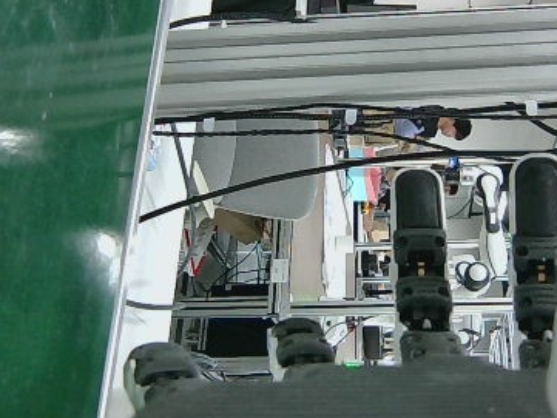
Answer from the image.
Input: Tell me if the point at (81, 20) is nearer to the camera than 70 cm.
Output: Yes
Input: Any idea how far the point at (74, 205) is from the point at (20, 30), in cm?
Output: Around 6.9 cm, point to point.
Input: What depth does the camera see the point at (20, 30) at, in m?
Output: Depth: 0.238 m.
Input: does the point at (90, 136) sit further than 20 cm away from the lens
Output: Yes
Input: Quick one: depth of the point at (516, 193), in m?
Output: That's 0.229 m.
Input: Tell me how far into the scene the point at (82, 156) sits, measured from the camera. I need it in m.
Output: Its depth is about 0.285 m.
